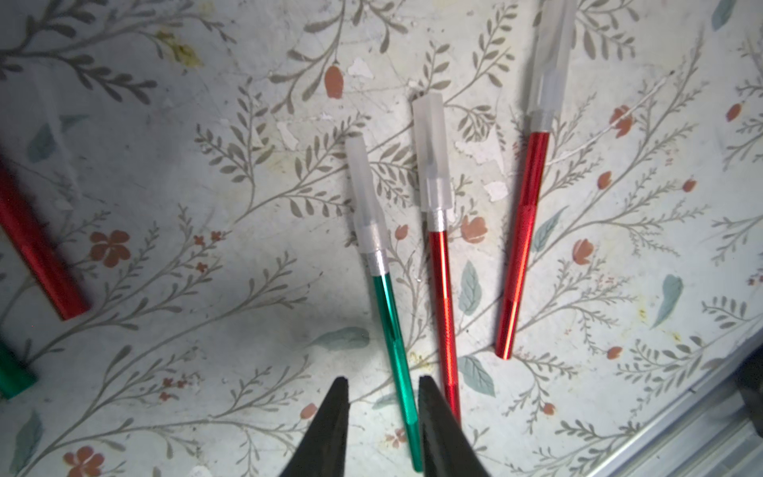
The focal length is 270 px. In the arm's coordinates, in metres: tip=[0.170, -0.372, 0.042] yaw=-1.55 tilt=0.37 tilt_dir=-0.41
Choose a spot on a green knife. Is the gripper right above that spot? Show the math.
Green knife: at (390, 322)
Going straight down, the gripper lands at: (371, 349)
Error right in the picture ≈ 0.007 m
Error up in the picture ≈ 0.014 m
Picture right, in the arm's axes = (cos(yaw), sin(yaw)) = (cos(-1.55), sin(-1.55)) = (0.021, -1.000)
Picture up, in the arm's axes = (-sin(yaw), cos(yaw)) = (1.000, 0.021)
Move = error right × picture right + error up × picture up = 0.007 × (0.021, -1.000) + 0.014 × (1.000, 0.021) = (0.014, -0.007) m
Target = tip + move = (0.170, -0.372) + (0.014, -0.007) = (0.184, -0.379) m
Length of the move = √(0.014² + (-0.007)²) = 0.016 m
Lined up (within 0.02 m)? 0.016 < 0.02, so yes
